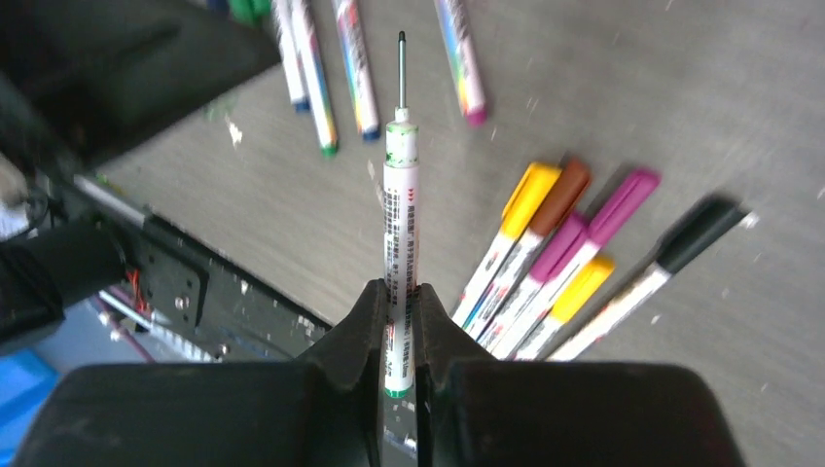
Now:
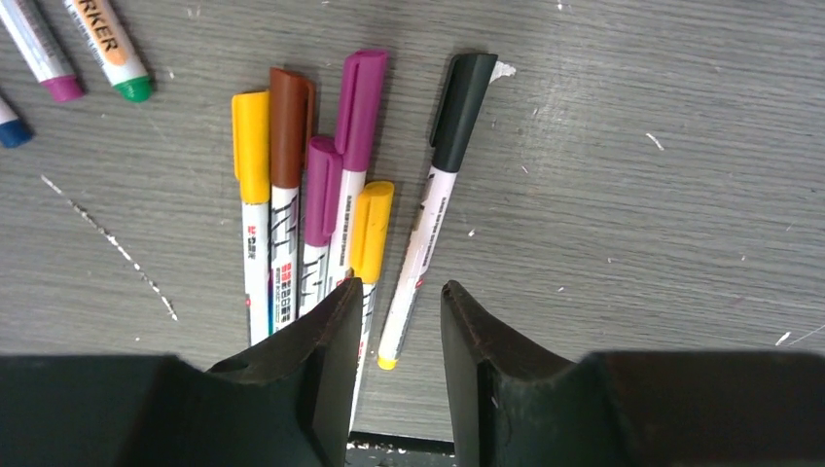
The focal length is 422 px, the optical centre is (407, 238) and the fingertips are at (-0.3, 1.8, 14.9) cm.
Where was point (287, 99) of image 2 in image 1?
[572, 183]
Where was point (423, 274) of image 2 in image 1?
[605, 332]
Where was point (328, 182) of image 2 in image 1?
[572, 246]
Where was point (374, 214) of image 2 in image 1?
[593, 278]
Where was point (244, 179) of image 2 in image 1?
[511, 219]
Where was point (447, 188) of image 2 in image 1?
[660, 281]
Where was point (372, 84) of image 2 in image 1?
[640, 196]
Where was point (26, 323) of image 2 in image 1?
[300, 244]
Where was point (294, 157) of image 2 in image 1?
[555, 219]
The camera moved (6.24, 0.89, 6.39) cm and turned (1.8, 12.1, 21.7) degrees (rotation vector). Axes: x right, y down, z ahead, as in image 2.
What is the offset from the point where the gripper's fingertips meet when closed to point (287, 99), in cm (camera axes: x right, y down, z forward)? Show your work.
Match in image 1: (572, 183)
Lens distortion: small
Without the rotation = (572, 183) rotated by (-1.8, -12.1, -21.7) degrees = (450, 161)
Disparity in x = 450 - 287 = 163 px
Pixels from centre = 450 - 407 = 43 px
Depth = (focal length * move right - pixels from centre * move ahead) / disparity = (422 * 6.24 - 43 * 6.39) / 163 = (2633.28 - 274.77) / 163 = 2358.51 / 163 = 14.5 cm
Right of the camera = (x - centre x) * depth / focal length = (287 - 407) * 14.5 / 422 = -4.1 cm
Down from the camera = (y - centre y) * depth / focal length = (99 - 238) * 14.5 / 422 = -4.8 cm
From the fingertips = (right, down, depth) - fingertips = (-4.1, -4.8, 14.5) - (-0.3, 1.8, 14.9) = (-3.8, -6.6, -0.4) cm
Between the fingers? no
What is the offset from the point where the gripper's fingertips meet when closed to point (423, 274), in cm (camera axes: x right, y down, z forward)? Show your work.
Match in image 1: (605, 332)
Lens distortion: small
Without the rotation = (605, 332) rotated by (-1.8, -12.1, -21.7) degrees = (528, 280)
Disparity in x = 528 - 423 = 105 px
Pixels from centre = 528 - 407 = 121 px
Depth = (focal length * move right - pixels from centre * move ahead) / disparity = (422 * 6.24 - 121 * 6.39) / 105 = (2633.28 - 773.19) / 105 = 1860.09 / 105 = 17.7 cm
Right of the camera = (x - centre x) * depth / focal length = (423 - 407) * 17.7 / 422 = 0.7 cm
Down from the camera = (y - centre y) * depth / focal length = (274 - 238) * 17.7 / 422 = 1.5 cm
From the fingertips = (right, down, depth) - fingertips = (0.7, 1.5, 17.7) - (-0.3, 1.8, 14.9) = (1.0, -0.3, 2.8) cm
Between the fingers? no
